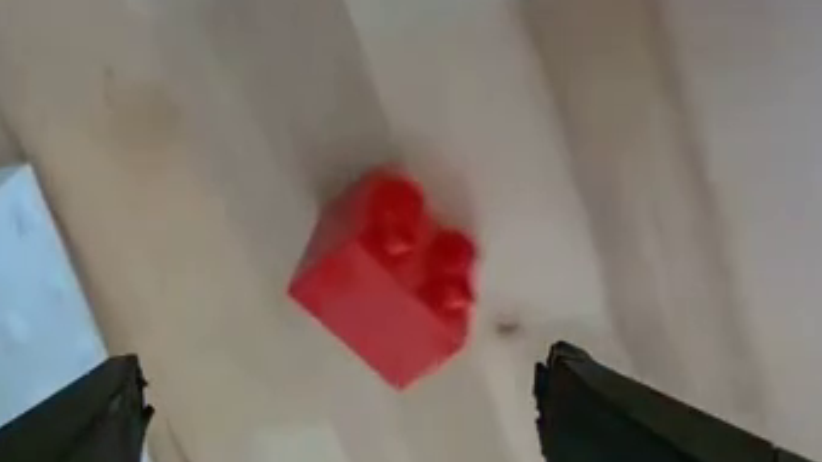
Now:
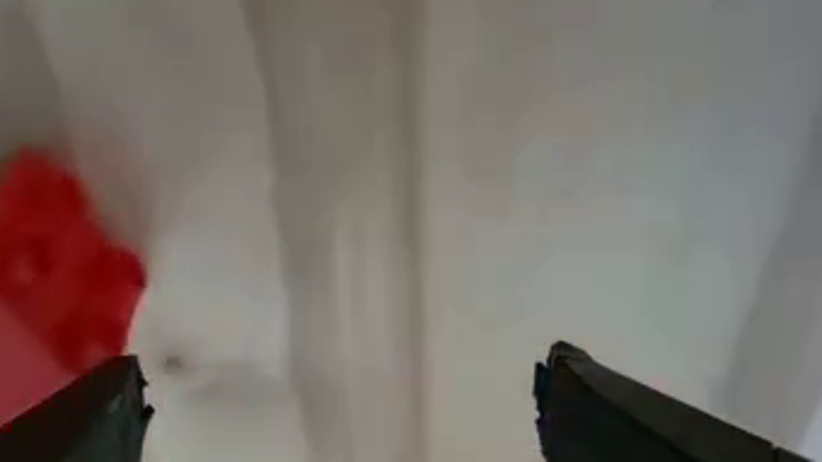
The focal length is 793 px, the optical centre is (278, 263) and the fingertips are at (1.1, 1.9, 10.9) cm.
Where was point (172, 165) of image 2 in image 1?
[484, 162]
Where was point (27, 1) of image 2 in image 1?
[359, 60]
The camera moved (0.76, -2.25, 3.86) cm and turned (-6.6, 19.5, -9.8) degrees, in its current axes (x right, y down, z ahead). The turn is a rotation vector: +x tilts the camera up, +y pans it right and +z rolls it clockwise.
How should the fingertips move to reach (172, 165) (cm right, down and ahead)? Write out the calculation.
Match in image 1: (484, 162)
Lens distortion: small
With the camera's turn undone = (484, 162) rotated by (6.6, -19.5, 9.8) degrees = (234, 85)
Shift in y = 85 − 165 = -80 px
Pixels from centre = 85 − 263 = -178 px
Depth = (focal length × move down − pixels from centre × move ahead) / shift = (793 × (-2.25) − (-178) × 3.86) / (-80) = (-1784.25 − (-687.08)) / (-80) = -1097.17 / (-80) = 13.7 cm
Right of the camera = (x − centre x) × depth / focal length = (172 − 278) × 13.7 / 793 = -1.8 cm
Down from the camera = (y − centre y) × depth / focal length = (165 − 263) × 13.7 / 793 = -1.7 cm
From the fingertips = (right, down, depth) − fingertips = (-1.8, -1.7, 13.7) − (1.1, 1.9, 10.9) = (-2.9, -3.6, 2.8) cm
Between the fingers? no
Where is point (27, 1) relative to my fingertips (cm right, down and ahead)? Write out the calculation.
Match in image 1: (359, 60)
Lens distortion: small
With the camera's turn undone = (359, 60) rotated by (6.6, -19.5, 9.8) degrees = (128, -51)
Shift in x = 128 − 27 = 101 px
Pixels from centre = 128 − 278 = -150 px
Depth = (focal length × move right − pixels from centre × move ahead) / shift = (793 × 0.76 − (-150) × 3.86) / 101 = (602.68 − (-579)) / 101 = 1181.68 / 101 = 11.7 cm
Right of the camera = (x − centre x) × depth / focal length = (27 − 278) × 11.7 / 793 = -3.7 cm
Down from the camera = (y − centre y) × depth / focal length = (1 − 263) × 11.7 / 793 = -3.9 cm
From the fingertips = (right, down, depth) − fingertips = (-3.7, -3.9, 11.7) − (1.1, 1.9, 10.9) = (-4.8, -5.8, 0.8) cm
Between the fingers? no
